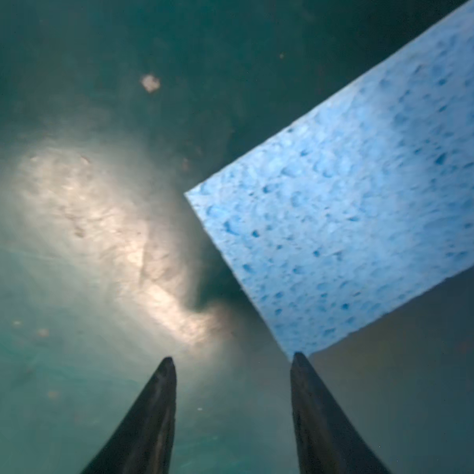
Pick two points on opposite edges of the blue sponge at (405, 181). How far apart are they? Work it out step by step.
Real span ≈ 8.3 cm
Endpoints: (350, 84), (457, 273)
Span in pixels = √((457 − 350)² + (273 − 84)²) = 217 px
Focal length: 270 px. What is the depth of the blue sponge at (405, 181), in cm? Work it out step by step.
Distance from the camera = focal length × real span ÷ span in pixels = 270 × 8.3 ÷ 217 = 10.3 cm
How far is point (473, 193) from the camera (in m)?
0.098
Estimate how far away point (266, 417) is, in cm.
13.0
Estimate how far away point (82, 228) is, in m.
0.111
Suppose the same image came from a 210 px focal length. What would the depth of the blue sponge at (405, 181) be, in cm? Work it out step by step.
Distance from the camera = focal length × real span ÷ span in pixels = 210 × 8.3 ÷ 217 = 8.0 cm
